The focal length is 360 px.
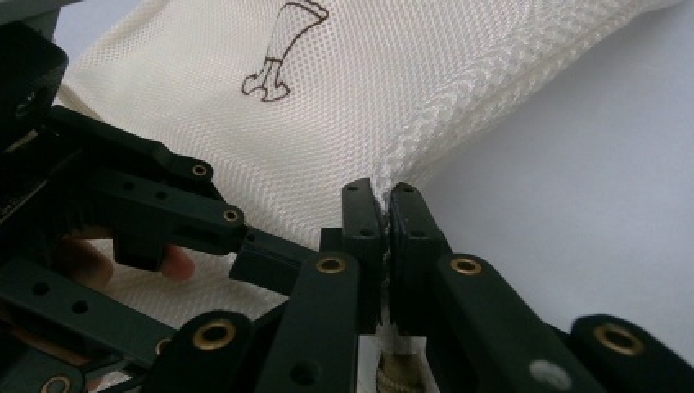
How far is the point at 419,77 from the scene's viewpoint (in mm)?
175

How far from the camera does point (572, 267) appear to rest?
136mm

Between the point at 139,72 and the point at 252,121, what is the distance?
0.468 ft

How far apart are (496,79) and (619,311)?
0.093m

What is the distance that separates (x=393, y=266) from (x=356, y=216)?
0.048 feet

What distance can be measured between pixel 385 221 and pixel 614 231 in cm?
10.6

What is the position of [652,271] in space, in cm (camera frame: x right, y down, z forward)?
(11.2, 2.7, 12.9)

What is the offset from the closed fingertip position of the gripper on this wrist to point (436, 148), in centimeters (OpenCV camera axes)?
(2.0, -2.2, 0.1)

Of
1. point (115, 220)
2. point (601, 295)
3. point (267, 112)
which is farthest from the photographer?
point (267, 112)

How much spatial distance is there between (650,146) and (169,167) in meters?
0.194

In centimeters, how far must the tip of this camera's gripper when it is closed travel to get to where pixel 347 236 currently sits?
3.6

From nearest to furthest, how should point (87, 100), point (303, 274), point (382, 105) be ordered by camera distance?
point (303, 274) → point (382, 105) → point (87, 100)

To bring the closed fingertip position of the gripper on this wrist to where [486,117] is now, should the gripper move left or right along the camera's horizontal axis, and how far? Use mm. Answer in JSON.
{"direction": "right", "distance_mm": 39}

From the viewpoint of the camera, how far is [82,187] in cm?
10.6

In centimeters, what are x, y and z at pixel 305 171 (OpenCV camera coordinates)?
(-2.0, -1.2, 17.3)

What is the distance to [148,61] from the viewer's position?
0.950ft

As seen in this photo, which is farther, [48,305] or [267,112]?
[267,112]

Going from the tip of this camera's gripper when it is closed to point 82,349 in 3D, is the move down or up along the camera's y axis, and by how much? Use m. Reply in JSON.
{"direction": "down", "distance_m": 0.031}

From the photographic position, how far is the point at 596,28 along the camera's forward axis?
0.135 metres

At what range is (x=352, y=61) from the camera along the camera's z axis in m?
0.195

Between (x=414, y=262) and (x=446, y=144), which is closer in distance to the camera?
(x=414, y=262)

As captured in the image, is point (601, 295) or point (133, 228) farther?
point (601, 295)

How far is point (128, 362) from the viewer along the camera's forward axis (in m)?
0.086

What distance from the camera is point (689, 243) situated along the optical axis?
5.16 inches

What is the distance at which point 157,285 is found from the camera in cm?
15.5

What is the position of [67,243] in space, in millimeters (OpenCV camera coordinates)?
(-107, 18, 136)

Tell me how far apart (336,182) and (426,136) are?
0.070m
